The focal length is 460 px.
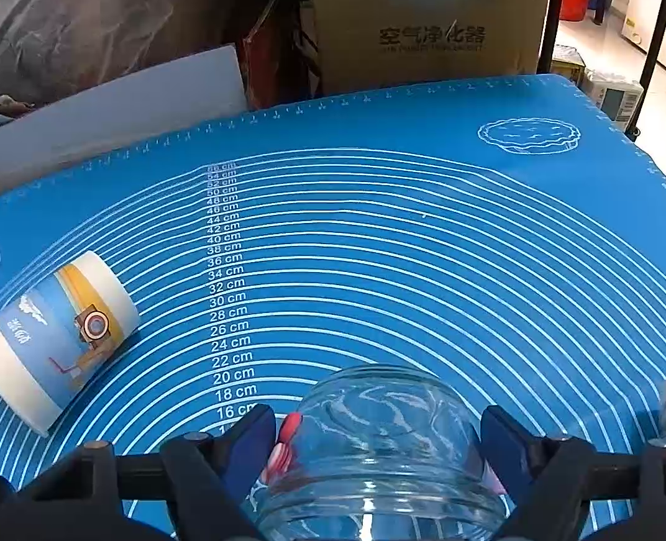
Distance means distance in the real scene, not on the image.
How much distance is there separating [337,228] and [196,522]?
233mm

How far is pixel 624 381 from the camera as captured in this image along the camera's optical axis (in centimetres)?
19.8

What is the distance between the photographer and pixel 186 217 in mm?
312

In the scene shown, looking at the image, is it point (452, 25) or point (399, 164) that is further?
point (452, 25)

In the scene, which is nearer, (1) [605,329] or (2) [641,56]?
(1) [605,329]

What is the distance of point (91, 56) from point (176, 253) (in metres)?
0.228

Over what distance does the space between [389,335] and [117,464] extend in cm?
16.6

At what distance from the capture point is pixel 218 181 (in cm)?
33.3

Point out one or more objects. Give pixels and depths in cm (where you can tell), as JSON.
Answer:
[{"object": "blue mat", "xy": [442, 246], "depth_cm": 26.8}, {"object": "clear glass cup", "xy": [379, 451]}, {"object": "blue-and-white paper cup", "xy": [53, 333], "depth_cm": 19.5}]

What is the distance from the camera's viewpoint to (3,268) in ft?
1.013

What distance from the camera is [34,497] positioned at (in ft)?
0.226

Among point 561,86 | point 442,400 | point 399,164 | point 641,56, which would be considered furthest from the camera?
point 641,56

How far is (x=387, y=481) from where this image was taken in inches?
4.30

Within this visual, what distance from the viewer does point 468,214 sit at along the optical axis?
28.4 cm

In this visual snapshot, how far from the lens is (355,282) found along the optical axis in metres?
0.258

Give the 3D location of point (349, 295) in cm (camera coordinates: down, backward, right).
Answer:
(1.4, -25.3, 0.9)

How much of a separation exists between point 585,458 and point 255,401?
166mm

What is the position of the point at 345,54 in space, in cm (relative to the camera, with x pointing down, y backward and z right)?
(-21.7, -43.2, 0.8)
